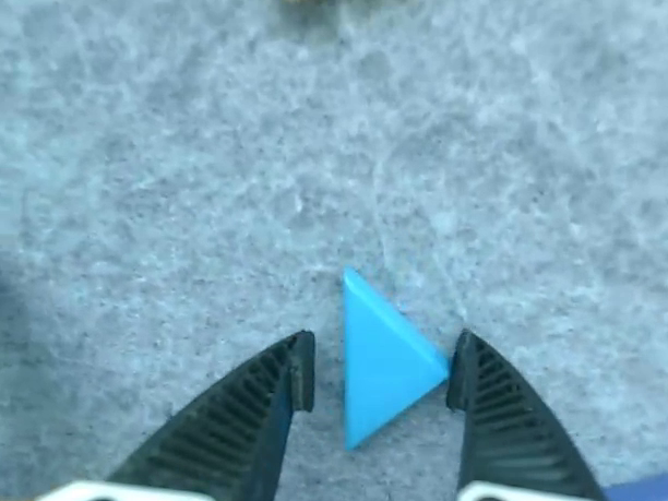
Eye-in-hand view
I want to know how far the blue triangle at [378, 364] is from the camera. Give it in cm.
11.2 cm
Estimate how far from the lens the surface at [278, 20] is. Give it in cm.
10.2 cm
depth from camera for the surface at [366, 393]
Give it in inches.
4.5 in
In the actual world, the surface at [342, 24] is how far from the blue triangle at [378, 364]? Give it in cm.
7.3 cm
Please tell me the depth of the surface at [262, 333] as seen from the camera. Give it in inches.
5.0 in
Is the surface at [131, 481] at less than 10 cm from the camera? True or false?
true
